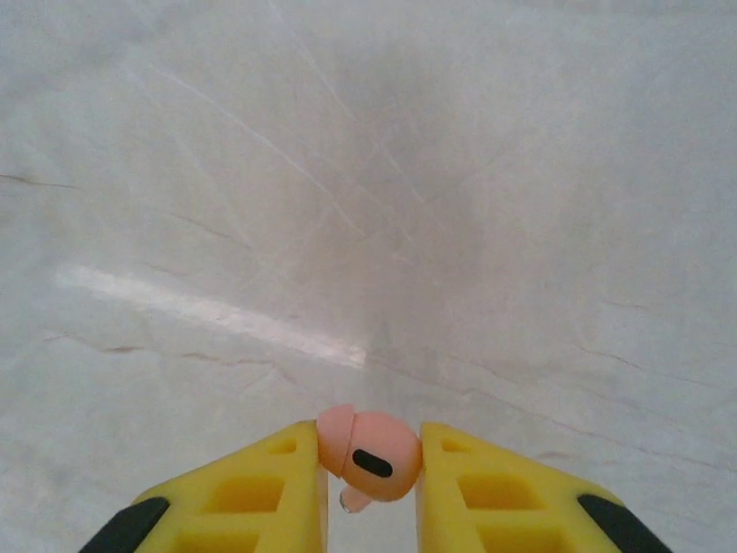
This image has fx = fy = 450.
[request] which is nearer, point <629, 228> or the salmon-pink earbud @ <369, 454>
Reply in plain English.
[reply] Point <629, 228> and the salmon-pink earbud @ <369, 454> differ in depth, and the closer of them is the salmon-pink earbud @ <369, 454>.
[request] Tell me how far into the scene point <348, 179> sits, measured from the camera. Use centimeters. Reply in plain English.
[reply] Point <348, 179> appears at a camera distance of 11.6 centimetres.
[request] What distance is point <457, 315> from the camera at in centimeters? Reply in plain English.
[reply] The distance between the camera and point <457, 315> comes out to 12.8 centimetres.
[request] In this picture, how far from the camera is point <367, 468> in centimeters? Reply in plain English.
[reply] Point <367, 468> sits 8.2 centimetres from the camera.
